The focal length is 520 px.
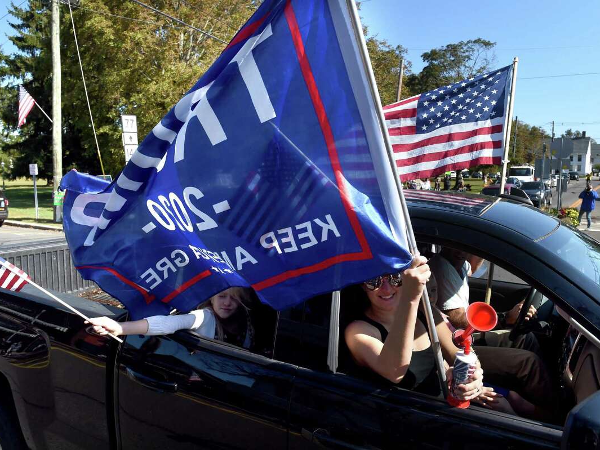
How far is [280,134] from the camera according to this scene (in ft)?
5.88

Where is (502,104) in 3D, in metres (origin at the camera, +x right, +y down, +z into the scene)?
(2.30, -1.37, 5.96)

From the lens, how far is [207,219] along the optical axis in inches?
76.1

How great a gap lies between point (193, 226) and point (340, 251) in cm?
59

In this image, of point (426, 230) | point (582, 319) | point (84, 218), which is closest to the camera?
point (582, 319)

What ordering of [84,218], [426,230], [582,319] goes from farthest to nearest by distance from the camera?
[84,218] > [426,230] > [582,319]

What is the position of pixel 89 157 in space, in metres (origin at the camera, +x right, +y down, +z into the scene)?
(-13.70, -4.40, 33.84)

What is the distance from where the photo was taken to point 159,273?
2.08m

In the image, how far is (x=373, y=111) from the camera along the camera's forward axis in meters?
1.67

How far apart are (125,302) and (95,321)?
16 cm

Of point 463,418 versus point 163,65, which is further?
point 163,65

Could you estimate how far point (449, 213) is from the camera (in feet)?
6.89

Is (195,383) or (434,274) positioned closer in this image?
(195,383)

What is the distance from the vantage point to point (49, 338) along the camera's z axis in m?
2.55

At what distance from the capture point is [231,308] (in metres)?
2.55

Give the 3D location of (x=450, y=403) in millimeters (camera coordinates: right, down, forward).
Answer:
(507, 599, 1758)

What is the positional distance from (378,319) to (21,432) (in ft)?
6.67

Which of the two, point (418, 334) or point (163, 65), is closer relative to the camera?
point (418, 334)

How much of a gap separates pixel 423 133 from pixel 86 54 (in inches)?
935

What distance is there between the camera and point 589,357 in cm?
191

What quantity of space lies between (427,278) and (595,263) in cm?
84

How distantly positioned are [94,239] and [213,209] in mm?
671

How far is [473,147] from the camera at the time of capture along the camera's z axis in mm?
6101
